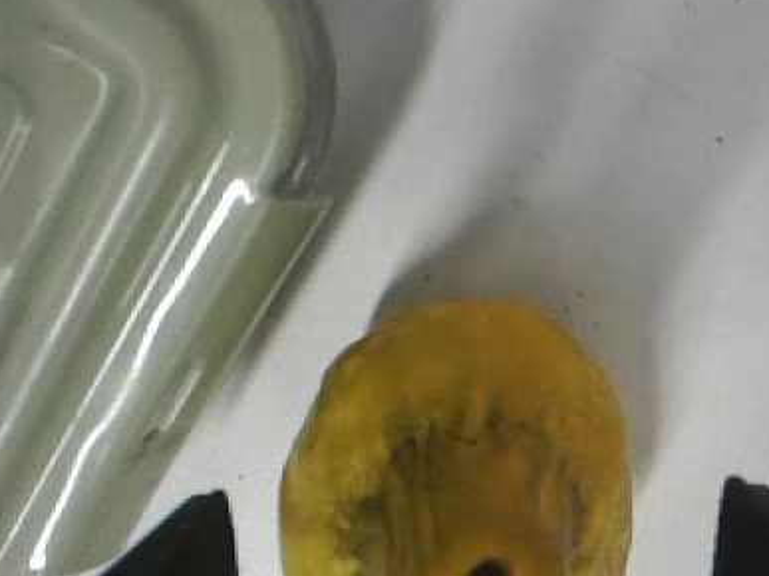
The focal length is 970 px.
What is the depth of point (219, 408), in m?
0.224
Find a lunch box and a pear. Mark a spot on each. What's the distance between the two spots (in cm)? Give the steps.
Lunch box: pixel (22, 207), depth ~ 15.2 cm
Pear: pixel (460, 485), depth ~ 13.7 cm
Gap in the image plane ~ 8.0 cm
Depth gap = 15.2 - 13.7 = 1.5 cm
Total distance = sqrt(gap in the image plane**2 + depth gap**2) = sqrt(8.0**2 + 1.5**2) = 8.1 cm
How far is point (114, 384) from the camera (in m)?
0.160
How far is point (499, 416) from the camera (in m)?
0.154
